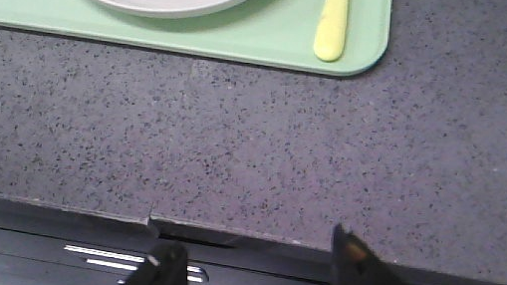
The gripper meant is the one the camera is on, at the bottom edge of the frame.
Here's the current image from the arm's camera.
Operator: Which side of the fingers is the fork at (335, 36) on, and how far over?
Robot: Right: 60 mm.
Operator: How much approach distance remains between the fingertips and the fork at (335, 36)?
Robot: 269 mm.
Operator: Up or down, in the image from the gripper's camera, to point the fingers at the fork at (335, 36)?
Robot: Up.
